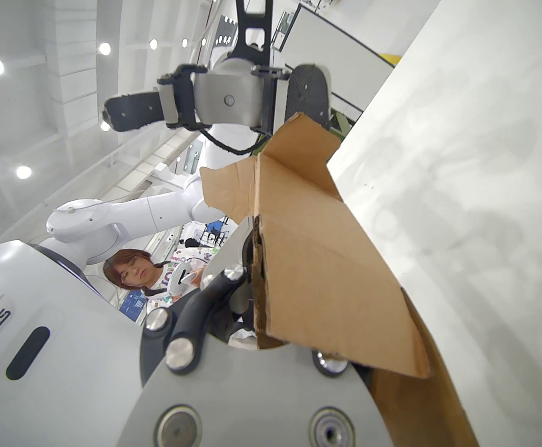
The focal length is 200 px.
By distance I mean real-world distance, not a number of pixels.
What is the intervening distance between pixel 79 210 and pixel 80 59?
16.220ft

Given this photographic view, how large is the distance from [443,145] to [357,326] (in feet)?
0.905

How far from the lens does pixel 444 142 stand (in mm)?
231

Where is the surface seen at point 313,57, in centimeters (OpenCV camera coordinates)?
(29.4, -98.1, 122.1)

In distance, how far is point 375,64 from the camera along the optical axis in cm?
108.1

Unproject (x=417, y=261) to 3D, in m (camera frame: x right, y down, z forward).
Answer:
(0.171, 0.054, 0.219)

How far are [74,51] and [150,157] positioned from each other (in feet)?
9.563

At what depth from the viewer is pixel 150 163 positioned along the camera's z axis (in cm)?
562.6

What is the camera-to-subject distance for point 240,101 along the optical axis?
0.162m

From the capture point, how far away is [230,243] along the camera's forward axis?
10.4 cm

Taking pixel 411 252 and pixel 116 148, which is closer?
pixel 411 252

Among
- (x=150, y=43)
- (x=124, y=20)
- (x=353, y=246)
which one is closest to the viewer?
(x=353, y=246)

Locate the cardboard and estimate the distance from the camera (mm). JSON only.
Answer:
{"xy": [322, 262], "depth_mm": 80}

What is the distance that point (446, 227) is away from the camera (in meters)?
0.201

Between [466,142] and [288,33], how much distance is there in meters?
1.454

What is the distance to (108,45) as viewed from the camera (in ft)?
11.440

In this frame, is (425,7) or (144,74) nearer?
(425,7)

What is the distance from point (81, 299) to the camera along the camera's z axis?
30.9 centimetres
